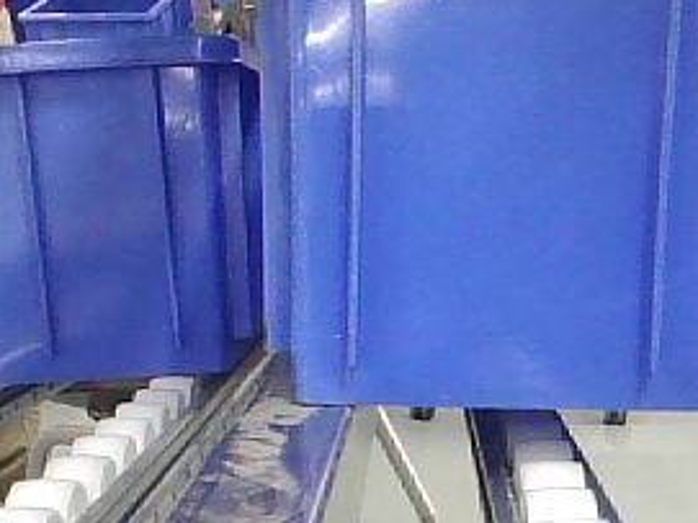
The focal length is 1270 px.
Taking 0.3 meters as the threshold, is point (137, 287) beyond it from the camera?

Yes

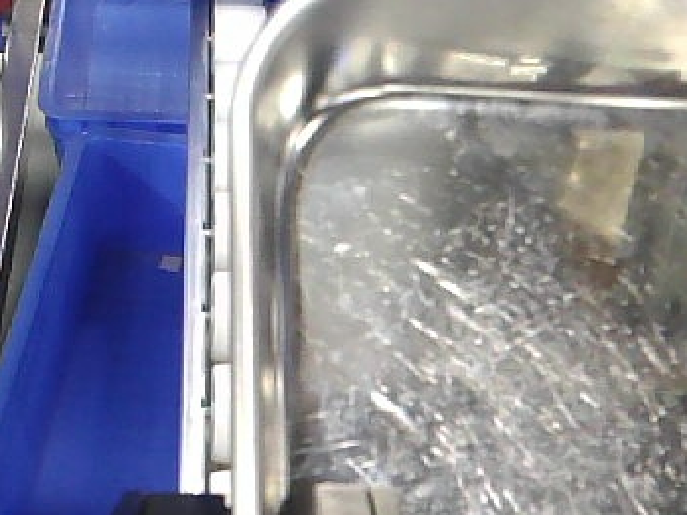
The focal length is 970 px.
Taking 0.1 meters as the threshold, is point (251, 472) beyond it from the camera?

Yes

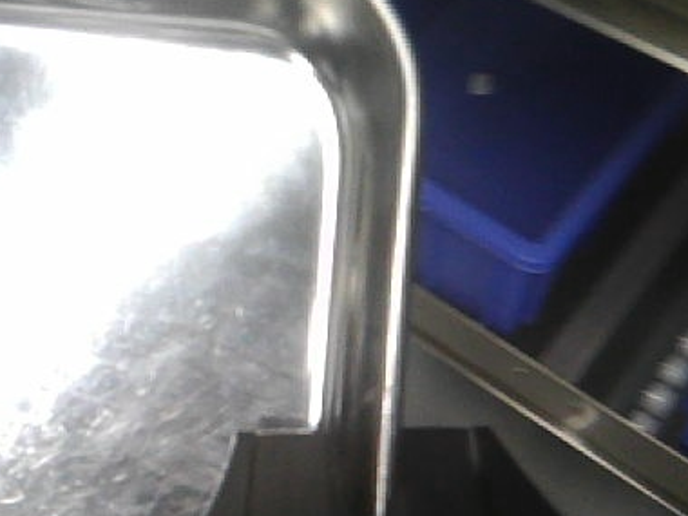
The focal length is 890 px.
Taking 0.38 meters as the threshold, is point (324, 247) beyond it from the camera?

No

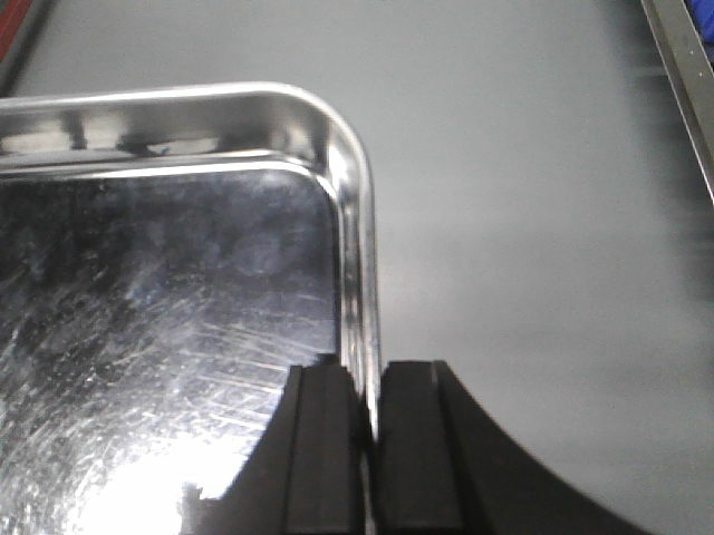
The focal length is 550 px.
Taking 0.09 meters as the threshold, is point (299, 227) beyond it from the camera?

Yes

